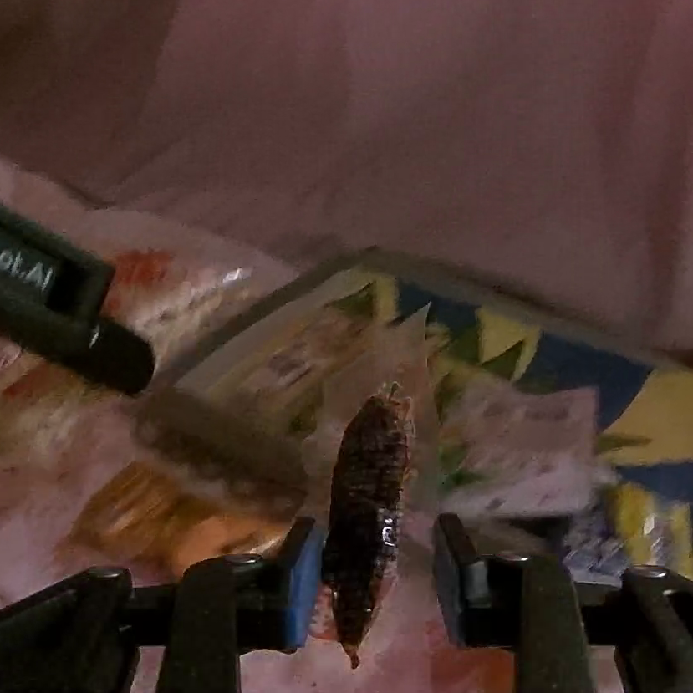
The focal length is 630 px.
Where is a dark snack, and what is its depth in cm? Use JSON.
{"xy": [359, 550], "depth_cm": 12.9}
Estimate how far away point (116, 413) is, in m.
0.35
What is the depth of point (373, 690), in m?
0.24
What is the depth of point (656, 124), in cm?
46.2
